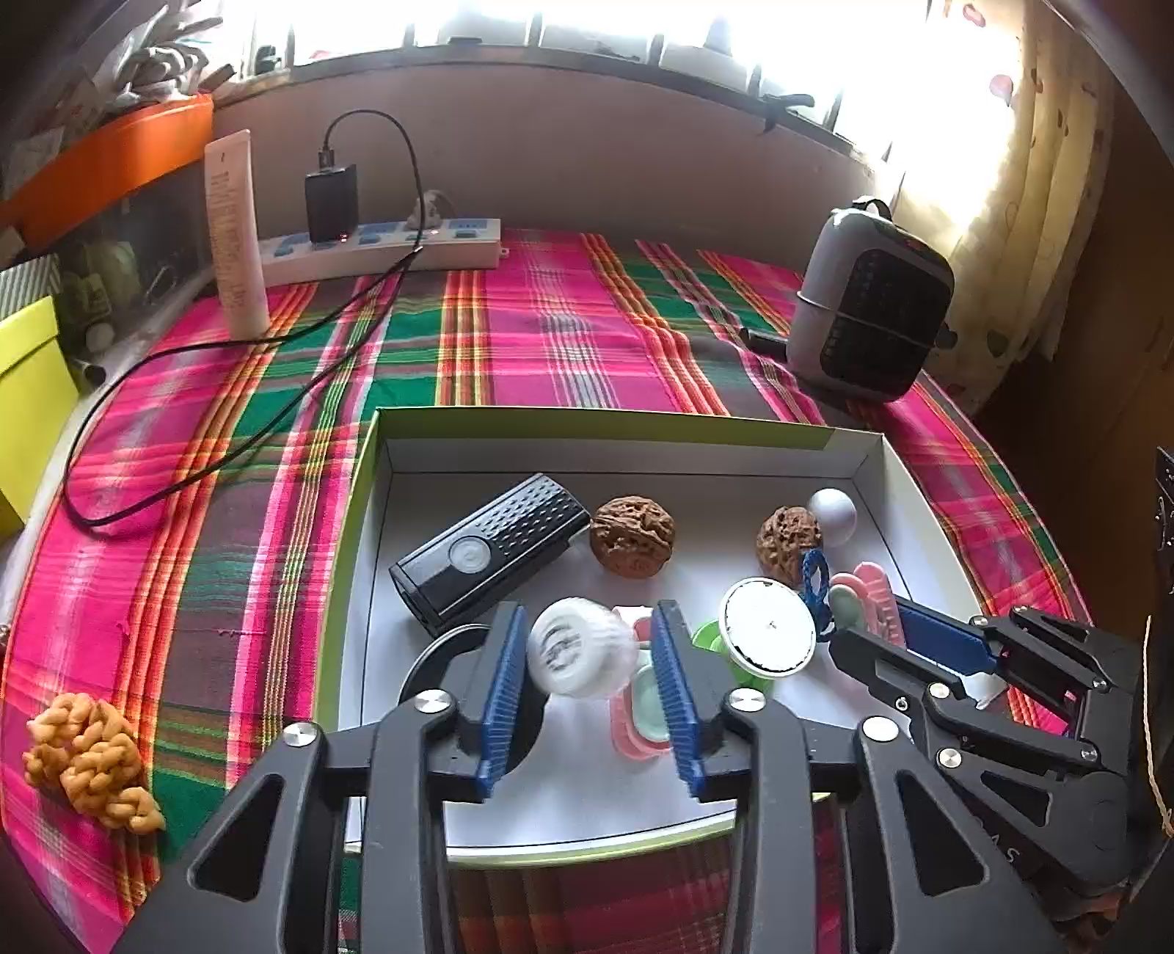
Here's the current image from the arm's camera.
is the white cap at <576, 646> thinner than 0.7 inches across
(1) Yes
(2) No
2
How far does the camera sit from the white cap at <576, 646>?
(1) 4.1 inches
(2) 8.9 inches
(3) 1.9 inches
1
How far into the scene is the box at <624, 430>, counting from the camera?
(1) 7.0 inches
(2) 15.2 inches
(3) 70.5 inches
(4) 32.7 inches
1
